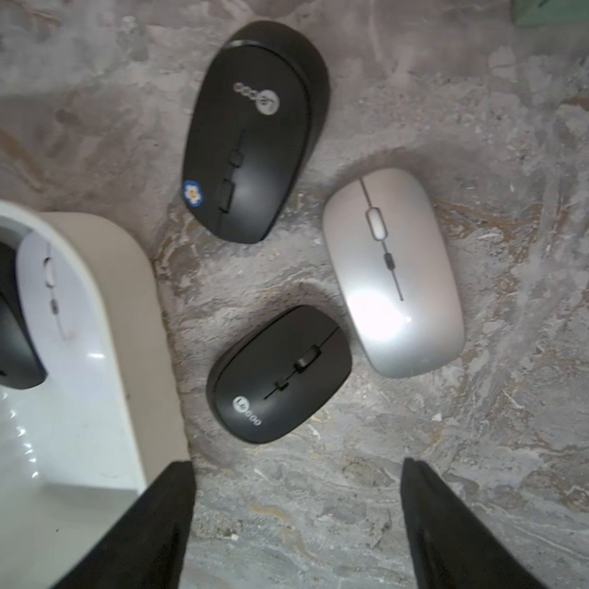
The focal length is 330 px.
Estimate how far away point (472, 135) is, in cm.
16.8
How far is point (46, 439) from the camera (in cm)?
25.7
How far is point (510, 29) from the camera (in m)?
0.15
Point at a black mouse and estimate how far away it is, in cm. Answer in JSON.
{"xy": [261, 105], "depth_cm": 14.8}
